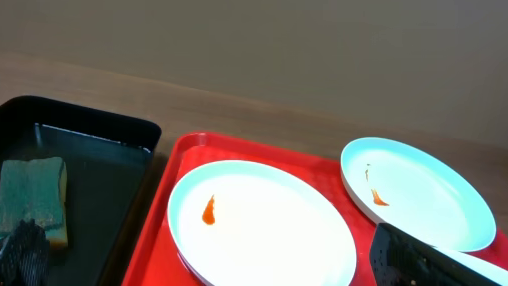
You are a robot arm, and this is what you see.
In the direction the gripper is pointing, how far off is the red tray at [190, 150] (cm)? 30.1 cm from the fingertips.
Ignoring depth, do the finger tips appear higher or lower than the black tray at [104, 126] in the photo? In the photo, the finger tips appear lower than the black tray at [104, 126].
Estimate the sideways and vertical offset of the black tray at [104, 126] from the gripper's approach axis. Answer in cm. It's 13.2 cm to the left and 10.5 cm down.
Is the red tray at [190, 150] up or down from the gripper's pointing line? For pointing at the red tray at [190, 150], the required vertical shift in gripper coordinates is down.
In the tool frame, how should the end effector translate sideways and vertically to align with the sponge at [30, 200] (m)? Aligning the claw with the sponge at [30, 200] in the end effector's frame takes 0.151 m to the left and 0.103 m down.
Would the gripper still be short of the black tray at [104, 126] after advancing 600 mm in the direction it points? No.
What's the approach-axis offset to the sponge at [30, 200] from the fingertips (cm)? Something like 14.5 cm.
